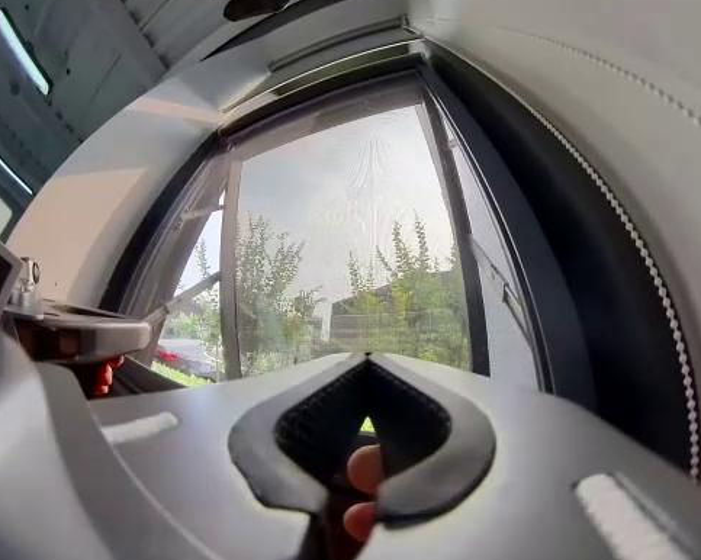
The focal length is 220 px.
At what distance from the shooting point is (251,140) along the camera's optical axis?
1.987 feet

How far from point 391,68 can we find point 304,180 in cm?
39.0

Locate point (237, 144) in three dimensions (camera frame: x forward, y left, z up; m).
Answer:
(0.619, 0.394, 0.445)

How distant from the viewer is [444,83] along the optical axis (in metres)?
0.293

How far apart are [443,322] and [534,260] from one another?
12.05 inches

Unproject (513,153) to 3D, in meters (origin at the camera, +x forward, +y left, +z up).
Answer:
(0.163, -0.163, 0.123)

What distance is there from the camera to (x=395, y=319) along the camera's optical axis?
451mm

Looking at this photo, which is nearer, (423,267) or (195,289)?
(423,267)

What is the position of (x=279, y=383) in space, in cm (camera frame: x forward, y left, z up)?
(8.7, 2.9, -4.3)

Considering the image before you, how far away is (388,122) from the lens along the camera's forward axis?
0.503m

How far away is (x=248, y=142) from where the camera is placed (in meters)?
0.614

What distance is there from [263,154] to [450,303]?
730mm

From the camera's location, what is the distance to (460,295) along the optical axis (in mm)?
409

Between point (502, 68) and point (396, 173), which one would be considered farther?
point (396, 173)

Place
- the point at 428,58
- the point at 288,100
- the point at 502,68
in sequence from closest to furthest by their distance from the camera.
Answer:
the point at 502,68, the point at 428,58, the point at 288,100

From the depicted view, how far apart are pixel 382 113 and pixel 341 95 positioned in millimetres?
128

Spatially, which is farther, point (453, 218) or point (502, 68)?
point (453, 218)

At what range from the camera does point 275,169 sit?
2.047ft

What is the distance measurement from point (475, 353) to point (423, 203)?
0.333 metres

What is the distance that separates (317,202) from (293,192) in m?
0.091

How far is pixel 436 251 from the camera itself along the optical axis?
43.6cm

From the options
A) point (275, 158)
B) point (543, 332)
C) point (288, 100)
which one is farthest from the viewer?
point (275, 158)

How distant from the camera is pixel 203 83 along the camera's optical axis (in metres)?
0.504
